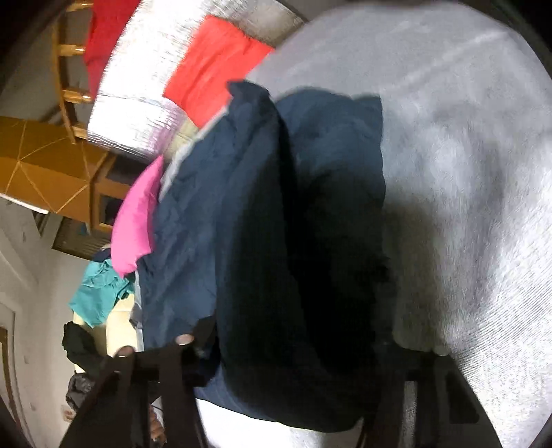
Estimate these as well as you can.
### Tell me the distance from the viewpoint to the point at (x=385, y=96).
12.4 cm

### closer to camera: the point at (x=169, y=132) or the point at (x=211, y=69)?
The point at (x=211, y=69)

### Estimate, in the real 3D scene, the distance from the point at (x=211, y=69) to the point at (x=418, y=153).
73.8 cm

